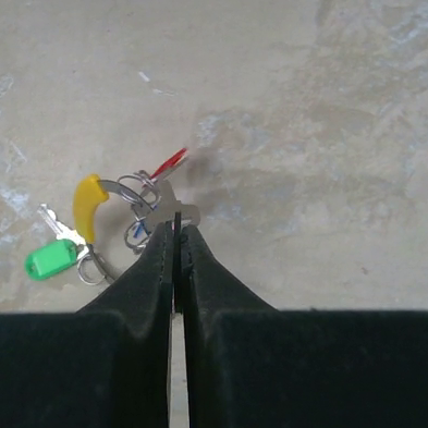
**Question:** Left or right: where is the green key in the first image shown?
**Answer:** left

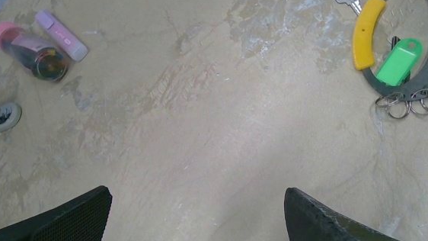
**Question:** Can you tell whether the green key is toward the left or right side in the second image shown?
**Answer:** right

